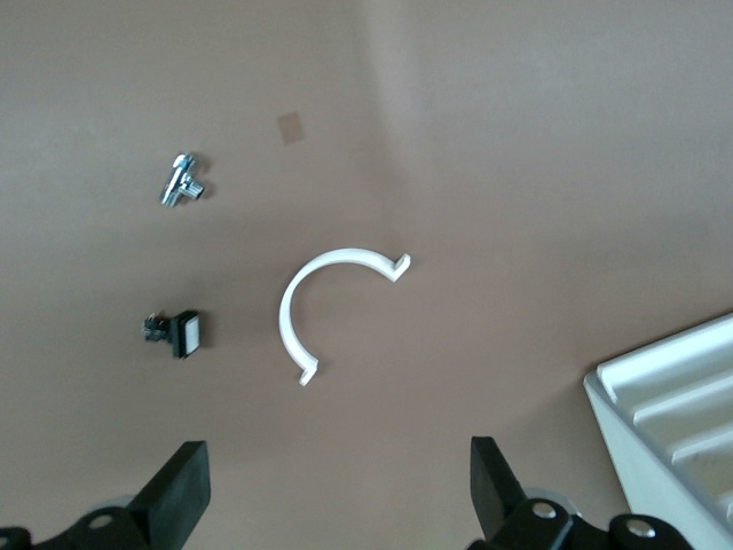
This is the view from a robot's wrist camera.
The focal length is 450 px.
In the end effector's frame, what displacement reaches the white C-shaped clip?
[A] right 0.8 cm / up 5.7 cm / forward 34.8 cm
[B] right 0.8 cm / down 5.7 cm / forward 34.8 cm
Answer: [A]
